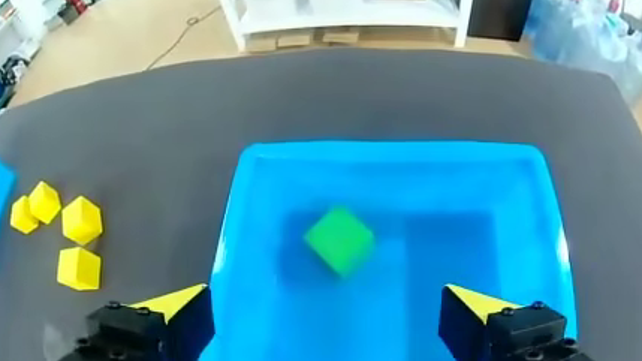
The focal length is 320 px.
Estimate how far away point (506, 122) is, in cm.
25.0
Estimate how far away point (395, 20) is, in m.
1.28
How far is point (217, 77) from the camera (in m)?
0.32
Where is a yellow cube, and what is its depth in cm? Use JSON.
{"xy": [80, 265], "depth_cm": 19.1}
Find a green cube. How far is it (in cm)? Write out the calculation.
Pixel: (343, 241)
Edge pixels: (322, 258), (359, 221)
Size in pixels = √((359 - 322)² + (258 - 221)²) = 52 px
True size ≈ 3.1 cm
Depth = focal length · true size / size in pixels = 320 · 3.1 / 52 = 19.1 cm
